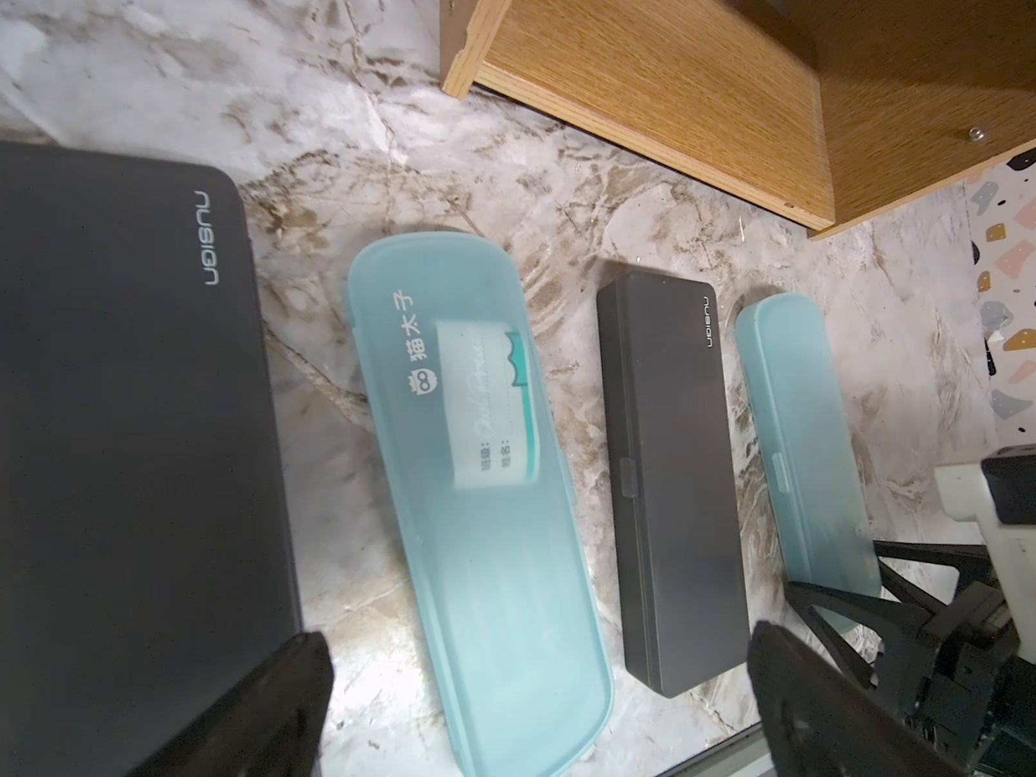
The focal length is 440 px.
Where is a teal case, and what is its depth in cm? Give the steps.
Location: (476, 467)
Endpoints: (398, 523), (570, 482)
Size in pixels = sqrt((570 - 398)**2 + (523 - 482)**2) = 177 px
True size ~ 7.5 cm
Distance from the camera = focal length * true size / size in pixels = 440 * 7.5 / 177 = 18.6 cm
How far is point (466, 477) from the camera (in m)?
0.17
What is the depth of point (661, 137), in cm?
24.4
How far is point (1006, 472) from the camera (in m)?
0.20
